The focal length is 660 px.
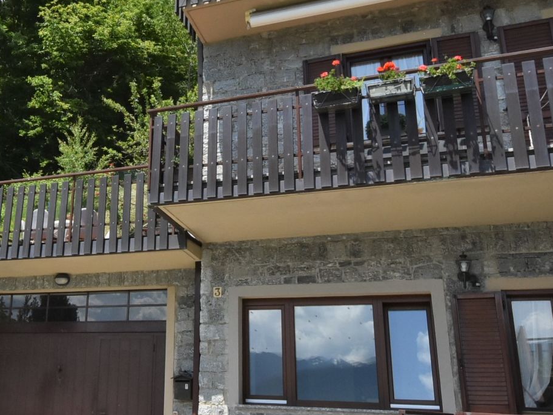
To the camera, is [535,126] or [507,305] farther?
[507,305]

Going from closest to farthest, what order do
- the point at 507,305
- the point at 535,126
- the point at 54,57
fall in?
the point at 535,126
the point at 507,305
the point at 54,57

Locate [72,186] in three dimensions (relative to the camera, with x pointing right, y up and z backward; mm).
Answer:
(-2936, 300, -9103)

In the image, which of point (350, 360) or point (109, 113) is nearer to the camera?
point (350, 360)

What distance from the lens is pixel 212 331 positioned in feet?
27.6

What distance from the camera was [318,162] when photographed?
6992mm

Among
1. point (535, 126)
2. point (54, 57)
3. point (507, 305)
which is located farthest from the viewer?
point (54, 57)

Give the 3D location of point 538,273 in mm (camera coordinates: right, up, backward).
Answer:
(2731, -674, -7645)

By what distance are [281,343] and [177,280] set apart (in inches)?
73.9

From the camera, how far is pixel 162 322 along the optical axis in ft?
31.3

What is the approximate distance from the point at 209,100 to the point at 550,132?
3941 millimetres

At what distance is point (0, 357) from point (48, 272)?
1629mm

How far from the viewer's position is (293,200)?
7222mm

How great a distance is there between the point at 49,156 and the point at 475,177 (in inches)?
614

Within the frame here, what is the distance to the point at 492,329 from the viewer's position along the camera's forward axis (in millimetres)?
7529

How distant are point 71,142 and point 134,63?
7.08m

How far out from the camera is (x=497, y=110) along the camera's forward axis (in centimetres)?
666

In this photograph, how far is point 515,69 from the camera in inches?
265

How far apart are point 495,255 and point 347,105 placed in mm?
2413

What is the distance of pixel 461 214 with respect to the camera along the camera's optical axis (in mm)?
7646

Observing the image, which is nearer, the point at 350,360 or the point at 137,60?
the point at 350,360

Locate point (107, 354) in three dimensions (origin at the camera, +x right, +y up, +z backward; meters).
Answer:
(-2.52, -2.16, -9.64)

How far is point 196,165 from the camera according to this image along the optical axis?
7.19 metres
